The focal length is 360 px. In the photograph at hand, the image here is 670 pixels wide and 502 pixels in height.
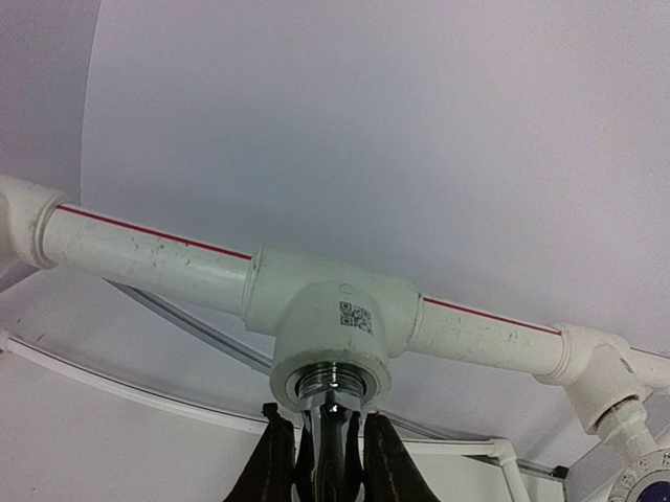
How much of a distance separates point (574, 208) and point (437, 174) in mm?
186

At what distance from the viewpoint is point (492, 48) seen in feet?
1.122

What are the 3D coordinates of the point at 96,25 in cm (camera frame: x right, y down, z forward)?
(-41.4, -40.6, 46.8)

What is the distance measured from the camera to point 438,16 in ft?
1.134

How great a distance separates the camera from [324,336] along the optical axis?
0.327 ft

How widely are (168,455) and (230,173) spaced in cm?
40.4

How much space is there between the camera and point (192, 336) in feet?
1.915

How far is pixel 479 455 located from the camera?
1.731 ft

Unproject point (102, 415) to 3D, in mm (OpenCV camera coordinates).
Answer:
(-310, 226, 395)

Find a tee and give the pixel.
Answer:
[335, 282]

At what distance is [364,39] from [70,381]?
61.6cm

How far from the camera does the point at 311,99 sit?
1.416 feet

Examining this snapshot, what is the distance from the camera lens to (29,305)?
1.592 ft

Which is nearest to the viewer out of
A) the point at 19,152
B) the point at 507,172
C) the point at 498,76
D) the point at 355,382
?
the point at 355,382

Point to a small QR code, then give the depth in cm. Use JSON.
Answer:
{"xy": [356, 316], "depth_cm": 10.9}

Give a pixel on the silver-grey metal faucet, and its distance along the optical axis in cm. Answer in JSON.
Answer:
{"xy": [331, 392], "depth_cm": 8.9}

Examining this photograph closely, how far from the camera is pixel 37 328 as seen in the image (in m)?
0.456

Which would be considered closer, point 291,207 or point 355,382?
point 355,382

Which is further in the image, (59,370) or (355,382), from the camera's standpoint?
(59,370)

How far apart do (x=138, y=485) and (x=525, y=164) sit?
614 mm
